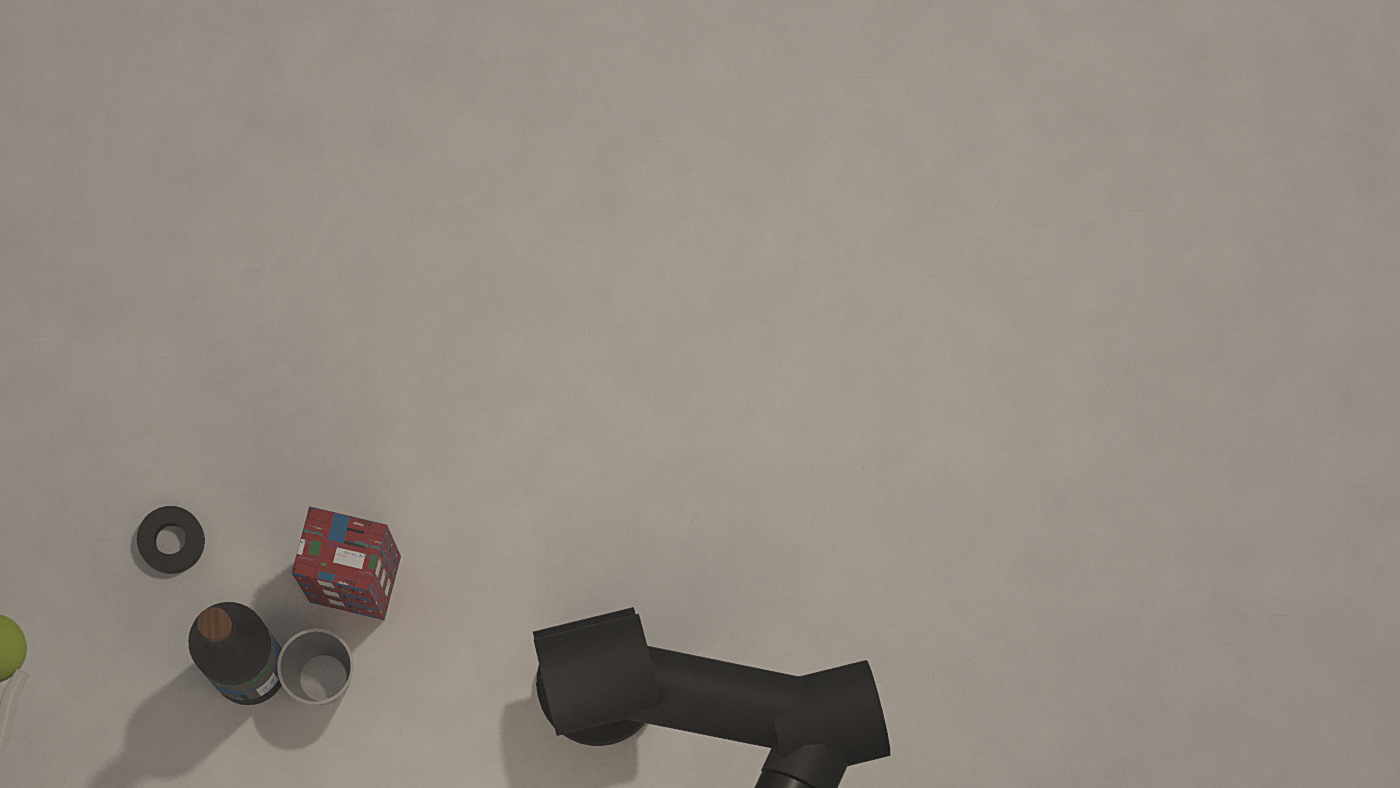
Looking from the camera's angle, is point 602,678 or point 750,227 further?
point 750,227

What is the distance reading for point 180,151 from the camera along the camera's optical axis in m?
4.22

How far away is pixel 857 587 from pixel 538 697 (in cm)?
34.1

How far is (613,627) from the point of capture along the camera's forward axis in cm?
378.3

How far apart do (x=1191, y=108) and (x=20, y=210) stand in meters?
1.21

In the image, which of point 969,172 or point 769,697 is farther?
point 969,172

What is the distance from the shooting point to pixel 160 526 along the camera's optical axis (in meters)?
4.12

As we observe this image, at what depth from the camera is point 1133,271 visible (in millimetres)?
4194

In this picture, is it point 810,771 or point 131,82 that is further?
point 131,82

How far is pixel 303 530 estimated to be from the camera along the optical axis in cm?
395.1

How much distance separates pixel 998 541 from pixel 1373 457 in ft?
1.28

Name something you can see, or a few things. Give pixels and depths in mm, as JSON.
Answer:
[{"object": "cup", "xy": [315, 667], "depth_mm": 4108}, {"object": "box", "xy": [346, 563], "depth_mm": 3944}]

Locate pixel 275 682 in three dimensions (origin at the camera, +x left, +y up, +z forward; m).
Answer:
(0.421, -0.286, 4.065)

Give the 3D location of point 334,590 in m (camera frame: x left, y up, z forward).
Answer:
(0.356, -0.191, 3.991)

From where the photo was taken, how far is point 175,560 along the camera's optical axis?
13.502ft

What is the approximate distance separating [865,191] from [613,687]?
2.307ft

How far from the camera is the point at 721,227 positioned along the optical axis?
4204mm

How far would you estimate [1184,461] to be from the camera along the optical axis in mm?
4154
